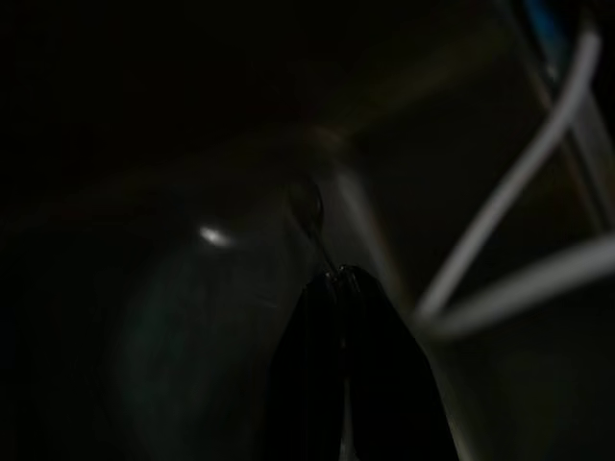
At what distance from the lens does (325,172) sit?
373 mm

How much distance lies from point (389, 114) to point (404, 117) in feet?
0.040

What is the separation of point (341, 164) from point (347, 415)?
1.060 ft

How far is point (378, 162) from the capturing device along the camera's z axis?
37.4cm

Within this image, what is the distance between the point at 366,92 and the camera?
0.305 m

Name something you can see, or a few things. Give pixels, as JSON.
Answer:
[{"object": "thin metal utensil", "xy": [313, 216]}]

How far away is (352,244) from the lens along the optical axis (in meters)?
0.386

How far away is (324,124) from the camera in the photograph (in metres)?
0.345

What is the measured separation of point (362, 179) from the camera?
1.266ft

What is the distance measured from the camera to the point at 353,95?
0.308 metres

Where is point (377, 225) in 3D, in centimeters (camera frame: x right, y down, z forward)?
(7.0, 0.1, 39.4)

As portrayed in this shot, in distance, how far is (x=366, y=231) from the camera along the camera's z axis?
1.294 feet

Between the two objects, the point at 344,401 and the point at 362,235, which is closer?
the point at 344,401

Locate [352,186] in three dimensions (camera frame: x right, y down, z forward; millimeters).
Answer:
(44, -37, 388)

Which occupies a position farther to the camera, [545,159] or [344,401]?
[545,159]

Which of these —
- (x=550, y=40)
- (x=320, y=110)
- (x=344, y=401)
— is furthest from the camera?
(x=320, y=110)

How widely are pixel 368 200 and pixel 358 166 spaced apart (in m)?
0.035

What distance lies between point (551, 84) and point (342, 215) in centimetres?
19.8
